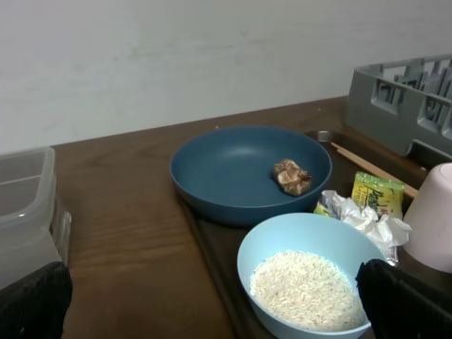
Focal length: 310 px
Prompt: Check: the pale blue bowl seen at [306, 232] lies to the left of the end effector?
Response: no

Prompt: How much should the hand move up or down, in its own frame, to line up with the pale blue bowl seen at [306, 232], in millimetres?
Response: 108 millimetres down

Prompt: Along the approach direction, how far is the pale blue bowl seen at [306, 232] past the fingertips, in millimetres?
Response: approximately 163 millimetres

